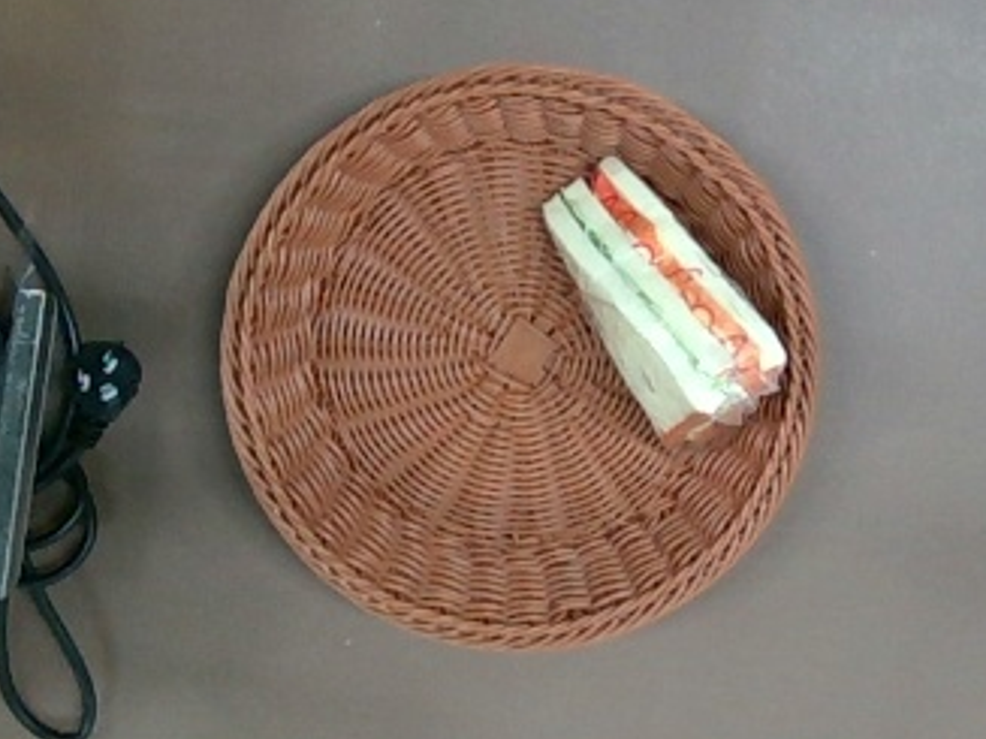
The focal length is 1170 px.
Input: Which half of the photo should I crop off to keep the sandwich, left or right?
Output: left
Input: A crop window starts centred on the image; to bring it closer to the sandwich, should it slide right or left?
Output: right
